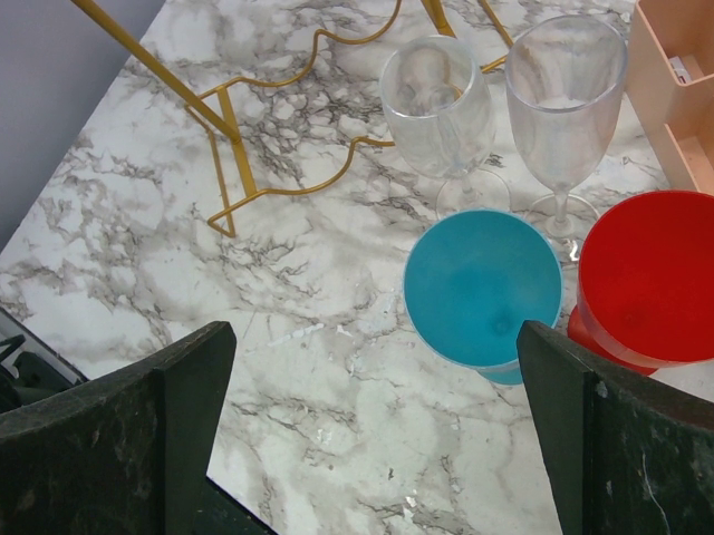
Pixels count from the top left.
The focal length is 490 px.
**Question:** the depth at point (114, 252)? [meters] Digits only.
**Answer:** 0.583

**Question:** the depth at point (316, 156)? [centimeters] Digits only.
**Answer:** 51.7

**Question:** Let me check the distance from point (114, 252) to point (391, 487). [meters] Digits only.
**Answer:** 0.414

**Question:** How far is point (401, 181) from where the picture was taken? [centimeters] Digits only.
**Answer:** 47.0

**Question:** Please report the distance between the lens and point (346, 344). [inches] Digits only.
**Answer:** 17.3

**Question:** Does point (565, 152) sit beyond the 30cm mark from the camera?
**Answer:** No

